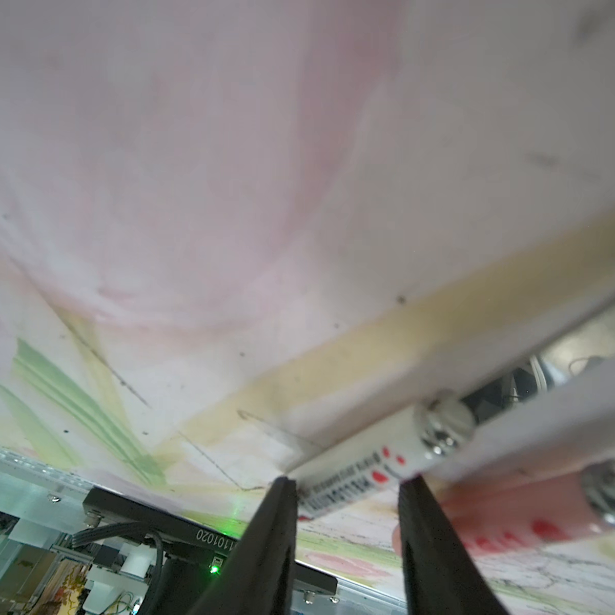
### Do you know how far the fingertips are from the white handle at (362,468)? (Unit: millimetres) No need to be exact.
32 millimeters

